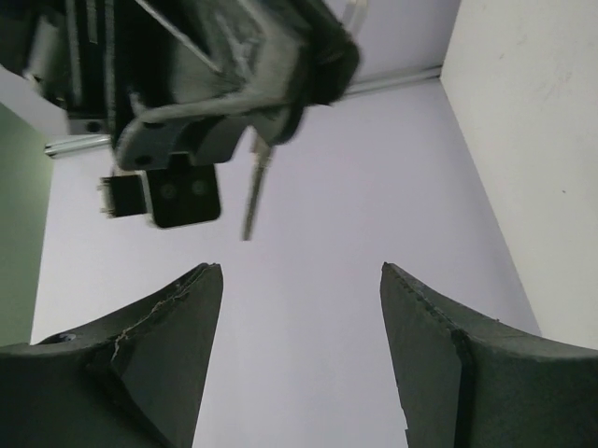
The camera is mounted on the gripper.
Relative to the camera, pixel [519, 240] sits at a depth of 59cm.
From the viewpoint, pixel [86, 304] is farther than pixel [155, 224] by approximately 54cm.
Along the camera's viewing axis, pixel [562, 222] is 48cm out.
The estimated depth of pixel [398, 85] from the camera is 83cm.
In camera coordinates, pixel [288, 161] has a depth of 81cm.
